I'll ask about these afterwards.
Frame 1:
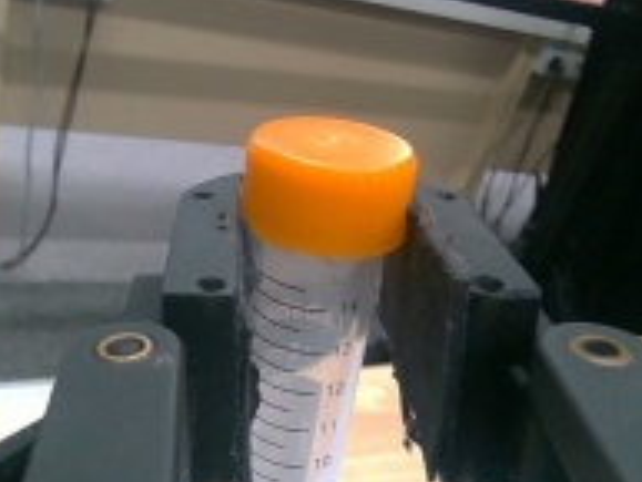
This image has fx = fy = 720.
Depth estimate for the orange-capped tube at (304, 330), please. 0.10 meters or so.
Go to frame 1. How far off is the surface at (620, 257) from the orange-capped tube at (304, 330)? I'd say 1.47 meters.
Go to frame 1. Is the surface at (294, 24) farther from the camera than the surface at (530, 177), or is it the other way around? The surface at (530, 177) is the farther one.
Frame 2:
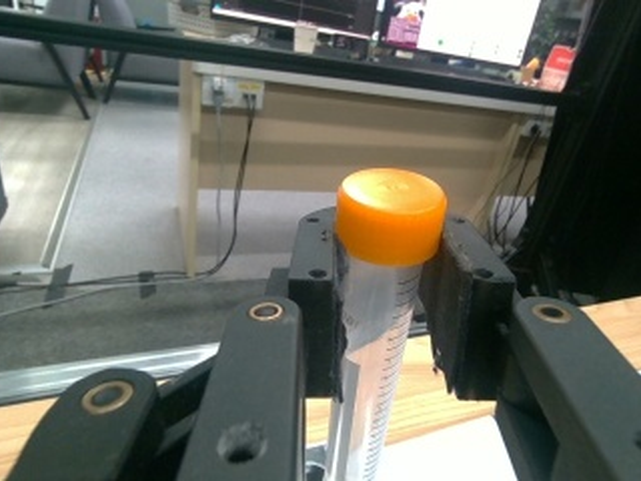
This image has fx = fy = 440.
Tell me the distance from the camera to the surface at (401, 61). 1.67 meters from the camera.
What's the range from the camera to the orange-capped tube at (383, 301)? Close to 0.10 meters.
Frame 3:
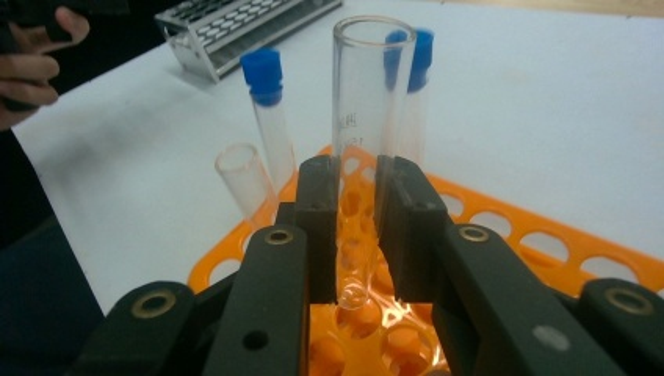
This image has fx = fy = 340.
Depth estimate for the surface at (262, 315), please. Its depth is about 0.05 meters.
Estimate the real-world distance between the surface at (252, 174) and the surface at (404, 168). My estimate is 0.05 meters.
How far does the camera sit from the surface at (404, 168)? Looks like 0.10 meters.
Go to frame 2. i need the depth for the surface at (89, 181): That's 2.08 meters.
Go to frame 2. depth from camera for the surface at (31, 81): 2.70 meters, roughly.
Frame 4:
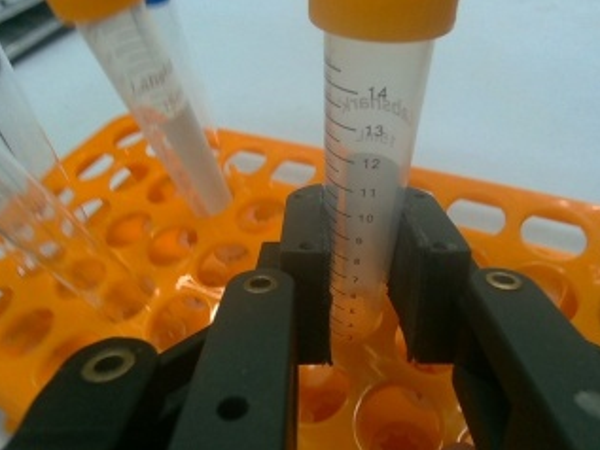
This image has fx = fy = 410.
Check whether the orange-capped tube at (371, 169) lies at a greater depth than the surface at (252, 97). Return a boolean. False
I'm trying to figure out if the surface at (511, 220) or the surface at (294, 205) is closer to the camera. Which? The surface at (294, 205) is closer to the camera.
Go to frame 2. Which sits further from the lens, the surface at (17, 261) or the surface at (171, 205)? The surface at (171, 205), it's more distant.
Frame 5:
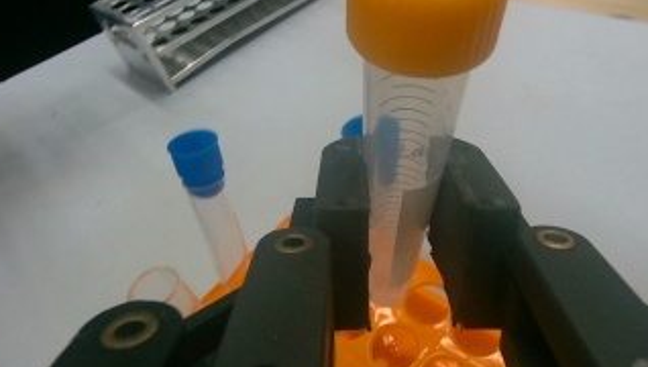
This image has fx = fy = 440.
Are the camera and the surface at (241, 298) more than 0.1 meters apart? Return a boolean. False
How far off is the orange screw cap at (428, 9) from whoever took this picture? Close to 0.05 meters.
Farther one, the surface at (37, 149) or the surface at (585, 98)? The surface at (37, 149) sits farther back.
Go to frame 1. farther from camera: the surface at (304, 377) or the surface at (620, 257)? Probably the surface at (620, 257).
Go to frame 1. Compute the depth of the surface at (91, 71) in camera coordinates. It's roughly 1.32 meters from the lens.
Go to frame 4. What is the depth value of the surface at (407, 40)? Around 0.06 meters.
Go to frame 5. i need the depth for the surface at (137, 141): Roughly 0.40 meters.
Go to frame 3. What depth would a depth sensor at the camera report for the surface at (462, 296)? Estimated at 0.06 meters.
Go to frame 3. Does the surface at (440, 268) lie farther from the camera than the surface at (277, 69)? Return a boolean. False
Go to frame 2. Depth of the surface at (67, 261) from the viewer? It's 1.50 meters away.
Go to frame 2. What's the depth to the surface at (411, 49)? About 1.65 meters.
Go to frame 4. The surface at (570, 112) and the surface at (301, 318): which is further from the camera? I think the surface at (570, 112).
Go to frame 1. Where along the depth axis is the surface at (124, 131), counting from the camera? 1.42 meters.
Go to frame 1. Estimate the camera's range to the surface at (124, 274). Somewhere near 1.59 meters.
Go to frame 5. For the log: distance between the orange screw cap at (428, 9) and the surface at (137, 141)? Estimated: 0.39 meters.
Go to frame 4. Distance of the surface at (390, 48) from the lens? That's 0.06 meters.
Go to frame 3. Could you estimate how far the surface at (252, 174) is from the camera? The surface at (252, 174) sits about 0.11 meters away.
